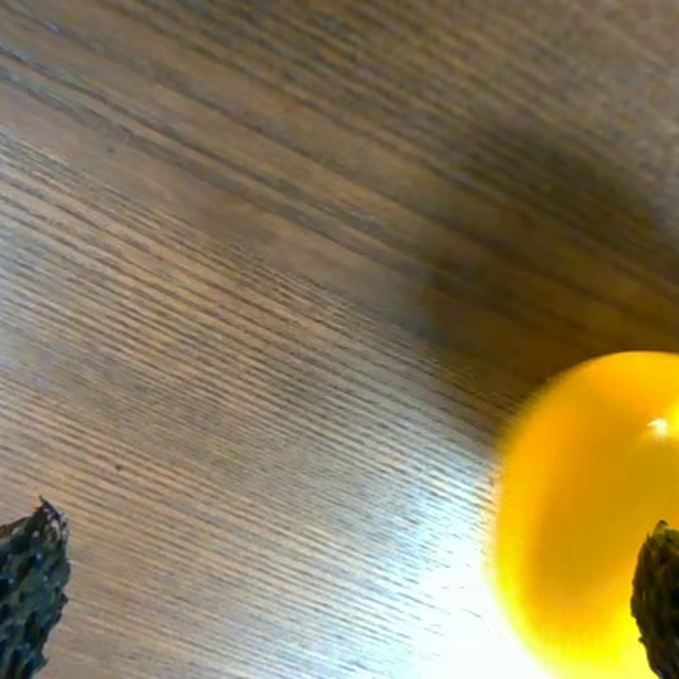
remaining gripper advance to the pale yellow bowl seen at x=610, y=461: 0.029 meters.
the pale yellow bowl left/right of gripper: Right.
